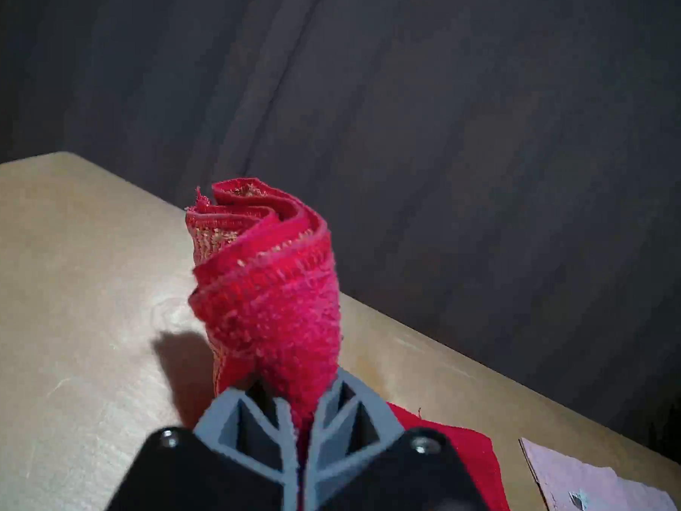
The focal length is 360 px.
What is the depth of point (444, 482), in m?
0.064
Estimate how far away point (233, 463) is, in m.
0.073
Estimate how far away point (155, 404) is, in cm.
21.9
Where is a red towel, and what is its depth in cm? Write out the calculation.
Position in the image: (275, 310)
Edge pixels: (194, 314), (339, 308)
Size in pixels = √((339 - 194)² + (314 - 308)²) = 145 px
Actual size ≈ 4.2 cm
Distance = focal length · actual size / size in pixels = 360 · 4.2 / 145 = 10.4 cm
